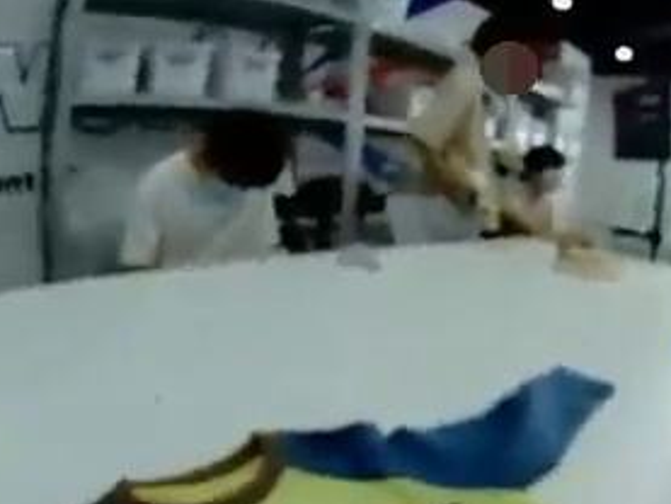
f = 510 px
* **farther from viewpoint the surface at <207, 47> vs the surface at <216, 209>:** the surface at <207, 47>
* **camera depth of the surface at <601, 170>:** 4.69 m
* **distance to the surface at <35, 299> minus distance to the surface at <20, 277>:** -1.44 m
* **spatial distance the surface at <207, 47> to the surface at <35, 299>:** 1.72 m
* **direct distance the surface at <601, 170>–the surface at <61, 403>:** 5.25 m
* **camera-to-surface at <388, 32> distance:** 2.88 m
